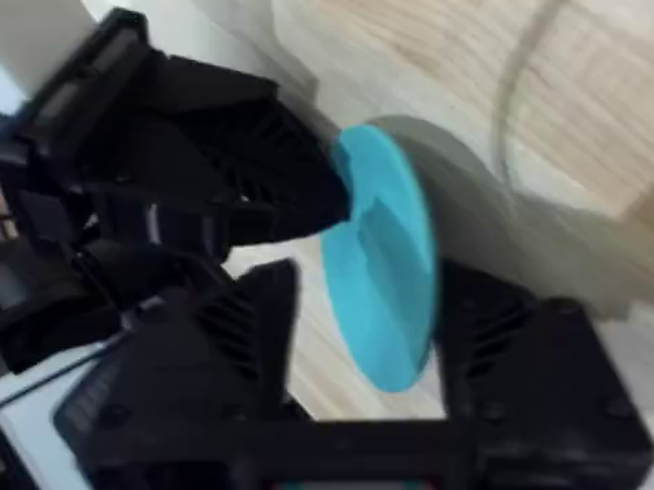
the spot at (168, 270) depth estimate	42.5 cm
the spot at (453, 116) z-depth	18.2 cm
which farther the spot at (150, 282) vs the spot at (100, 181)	The spot at (150, 282)
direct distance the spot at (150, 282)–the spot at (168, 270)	1.7 cm
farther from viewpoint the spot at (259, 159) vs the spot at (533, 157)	The spot at (259, 159)
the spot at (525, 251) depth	18.5 cm
